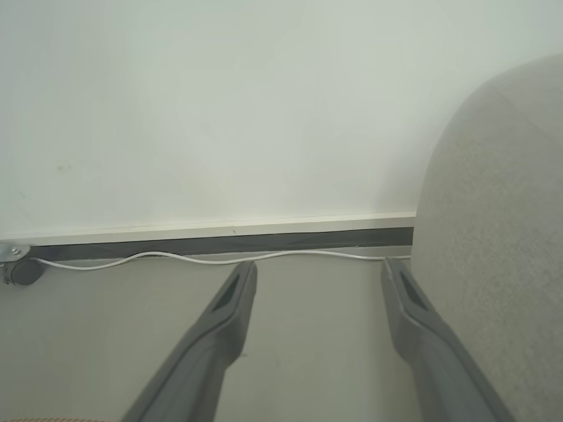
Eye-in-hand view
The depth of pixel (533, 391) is twelve centimetres.
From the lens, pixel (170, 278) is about sixty centimetres away.
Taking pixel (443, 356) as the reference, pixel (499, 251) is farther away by ten centimetres.
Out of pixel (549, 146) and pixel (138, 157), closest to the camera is pixel (549, 146).
